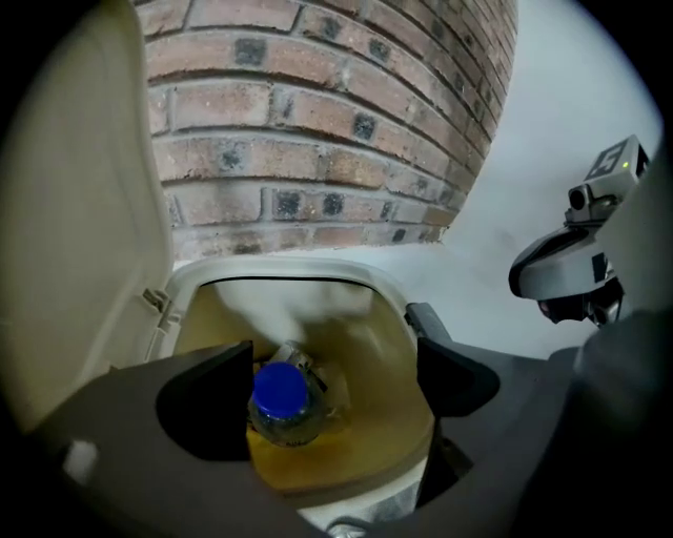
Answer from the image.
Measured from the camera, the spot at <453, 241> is 46.9 centimeters away.
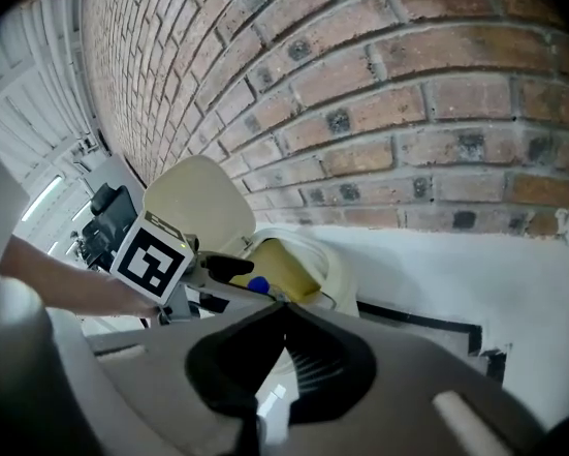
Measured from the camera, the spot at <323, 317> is 8.1 centimeters away.
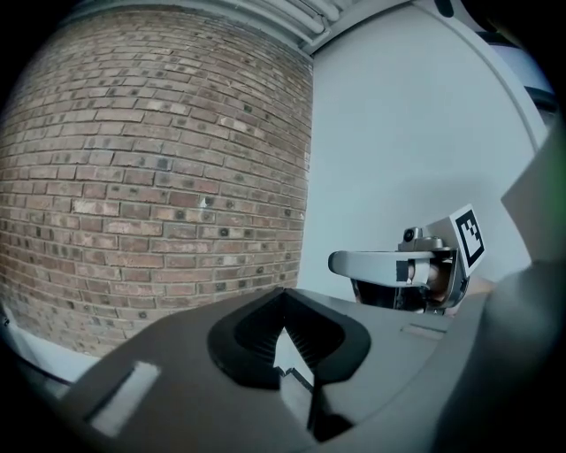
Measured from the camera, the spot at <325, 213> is 67.8 centimeters away.
